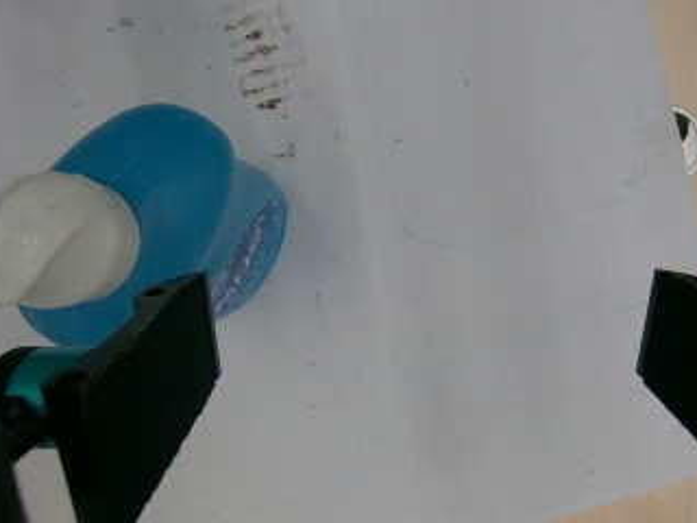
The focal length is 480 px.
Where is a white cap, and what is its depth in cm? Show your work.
Pixel: (55, 249)
Edge pixels: (50, 173), (50, 306)
Size in pixels = 306 − 173 = 133 px
Real size ≈ 3.2 cm
Depth = focal length × real size / size in pixels = 480 × 3.2 / 133 = 11.5 cm
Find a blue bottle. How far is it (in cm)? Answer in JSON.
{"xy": [208, 203], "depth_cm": 14.6}
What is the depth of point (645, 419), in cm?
32.2
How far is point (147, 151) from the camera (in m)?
0.14
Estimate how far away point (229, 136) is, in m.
0.30
